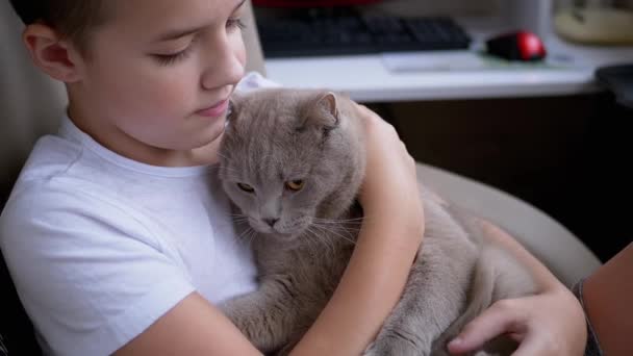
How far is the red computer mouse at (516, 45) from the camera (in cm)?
144.9
